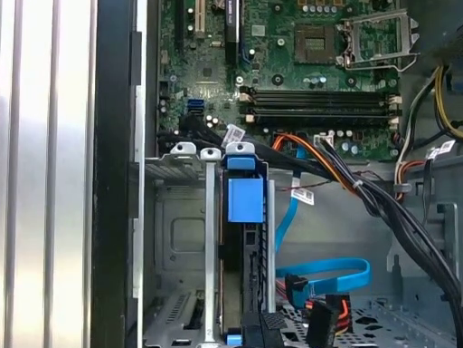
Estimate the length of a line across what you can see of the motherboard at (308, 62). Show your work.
Actual span: about 23.9 cm
Endpoints: (159, 59), (398, 65)
Apparent span = sqrt((398 - 159)^2 + (65 - 59)^2) = 239 px
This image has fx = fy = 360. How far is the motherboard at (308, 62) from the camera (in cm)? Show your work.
Distance from the camera = focal length * actual span / apparent span = 360 * 23.9 / 239 = 36.0 cm
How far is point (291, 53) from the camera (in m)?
0.364
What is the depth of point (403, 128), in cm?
37.0
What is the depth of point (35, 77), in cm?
37.4
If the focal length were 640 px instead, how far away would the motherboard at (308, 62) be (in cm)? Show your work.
Distance from the camera = focal length * actual span / apparent span = 640 * 23.9 / 239 = 64.0 cm
